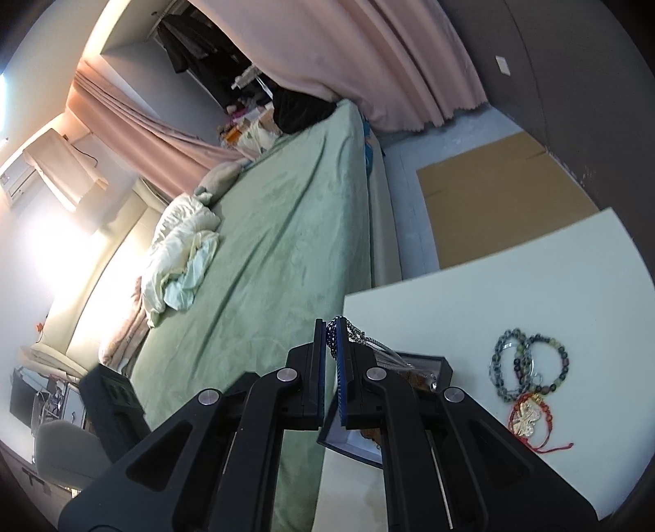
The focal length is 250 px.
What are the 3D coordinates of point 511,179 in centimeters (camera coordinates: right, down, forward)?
(77.9, -35.2, 81.8)

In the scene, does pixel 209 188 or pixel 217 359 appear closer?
pixel 217 359

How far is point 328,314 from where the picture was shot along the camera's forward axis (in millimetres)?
404

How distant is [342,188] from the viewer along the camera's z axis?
0.649 metres

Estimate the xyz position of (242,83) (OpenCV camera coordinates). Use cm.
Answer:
(-60.0, -126.3, 136.4)

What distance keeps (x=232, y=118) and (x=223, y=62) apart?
67.3cm

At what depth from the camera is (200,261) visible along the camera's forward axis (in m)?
0.926

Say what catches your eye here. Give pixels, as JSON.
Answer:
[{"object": "red cord charm", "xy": [528, 418]}, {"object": "silver chain necklace", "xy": [369, 342]}]

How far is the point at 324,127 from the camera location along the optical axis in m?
1.099

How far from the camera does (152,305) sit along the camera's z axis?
0.916m

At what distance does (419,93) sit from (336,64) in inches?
20.20

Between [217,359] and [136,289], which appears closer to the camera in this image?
[217,359]

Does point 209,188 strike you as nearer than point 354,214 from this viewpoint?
No

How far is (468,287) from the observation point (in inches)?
11.04

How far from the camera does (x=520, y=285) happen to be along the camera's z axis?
0.234m

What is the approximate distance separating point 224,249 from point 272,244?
0.352 m

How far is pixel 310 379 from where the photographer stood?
0.082 meters

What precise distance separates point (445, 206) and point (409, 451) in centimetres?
109.7
